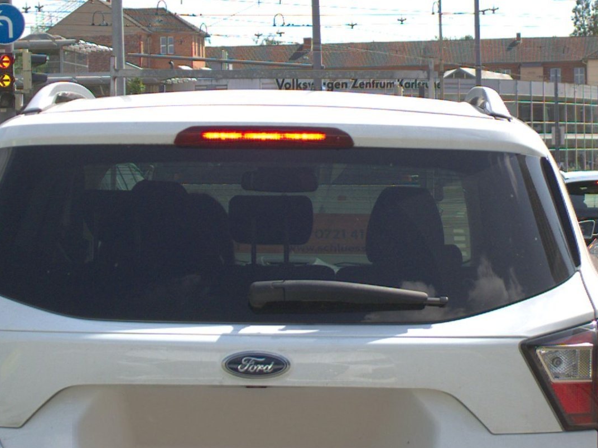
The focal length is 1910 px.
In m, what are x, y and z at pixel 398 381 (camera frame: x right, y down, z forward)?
(0.18, 0.29, 3.54)

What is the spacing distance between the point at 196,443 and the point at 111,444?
9.6 inches

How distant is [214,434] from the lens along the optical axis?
3.58 m

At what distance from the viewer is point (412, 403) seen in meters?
3.59

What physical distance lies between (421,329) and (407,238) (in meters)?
0.18

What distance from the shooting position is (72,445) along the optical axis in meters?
3.66

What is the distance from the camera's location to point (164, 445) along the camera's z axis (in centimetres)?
371

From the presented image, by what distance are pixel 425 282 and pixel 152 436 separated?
1.94 ft

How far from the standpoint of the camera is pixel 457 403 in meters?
3.61

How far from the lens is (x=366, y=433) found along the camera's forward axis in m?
3.61

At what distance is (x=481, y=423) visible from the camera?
3.59m

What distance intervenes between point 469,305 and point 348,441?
0.35 meters

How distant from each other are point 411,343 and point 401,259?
0.55ft

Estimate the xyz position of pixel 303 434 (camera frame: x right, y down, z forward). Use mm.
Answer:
(8, 402, 3681)

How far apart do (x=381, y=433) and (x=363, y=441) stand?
0.05m

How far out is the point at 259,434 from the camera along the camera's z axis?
3613mm

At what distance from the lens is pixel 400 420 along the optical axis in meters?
3.56

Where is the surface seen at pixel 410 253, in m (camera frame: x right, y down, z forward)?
(0.21, 0.05, 3.64)
